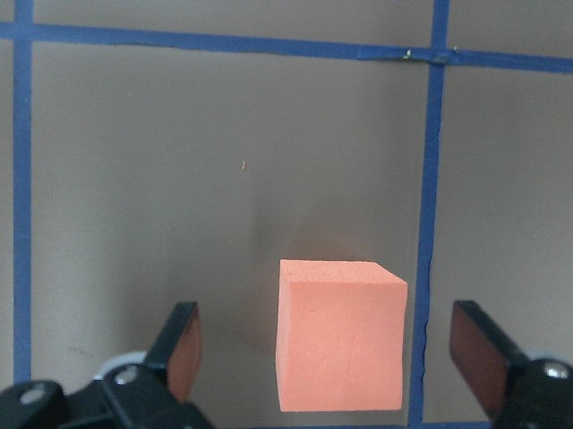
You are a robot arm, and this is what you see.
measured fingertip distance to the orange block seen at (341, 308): 42 millimeters.
